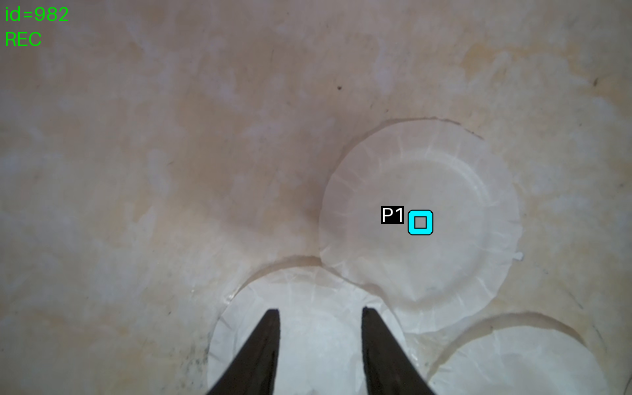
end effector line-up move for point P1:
0.060 m to the right, then 0.015 m up
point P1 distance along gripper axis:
0.049 m
